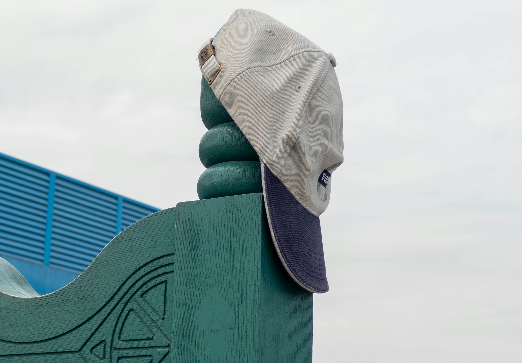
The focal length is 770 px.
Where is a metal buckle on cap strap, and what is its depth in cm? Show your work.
Position in the image: (211, 64)
Opposite edges: (206, 45), (211, 83)
Apparent size = √((211 - 206)² + (83 - 45)²) = 38 px
Physical size ≈ 3.5 cm
Distance from the camera = focal length × physical size / apparent size = 770 × 3.5 / 38 = 70.9 cm
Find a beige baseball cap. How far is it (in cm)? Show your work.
Position in the image: (282, 128)
Opposite edges: (252, 11), (323, 291)
Apparent size = √((323 - 252)² + (291 - 11)²) = 289 px
Physical size ≈ 25.1 cm
Distance from the camera = focal length × physical size / apparent size = 770 × 25.1 / 289 = 66.9 cm
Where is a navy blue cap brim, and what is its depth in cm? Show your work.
Position in the image: (294, 235)
Opposite edges: (263, 163), (320, 292)
Apparent size = √((320 - 263)² + (292 - 163)²) = 141 px
Physical size ≈ 12.0 cm
Distance from the camera = focal length × physical size / apparent size = 770 × 12.0 / 141 = 65.5 cm
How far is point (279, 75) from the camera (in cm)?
67.0
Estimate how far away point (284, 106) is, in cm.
65.9
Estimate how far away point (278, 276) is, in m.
0.65
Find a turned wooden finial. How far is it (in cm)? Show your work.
Position in the image: (224, 153)
Opposite edges: (203, 78), (236, 194)
Apparent size = √((236 - 203)² + (194 - 78)²) = 121 px
Physical size ≈ 10.6 cm
Distance from the camera = focal length × physical size / apparent size = 770 × 10.6 / 121 = 67.5 cm
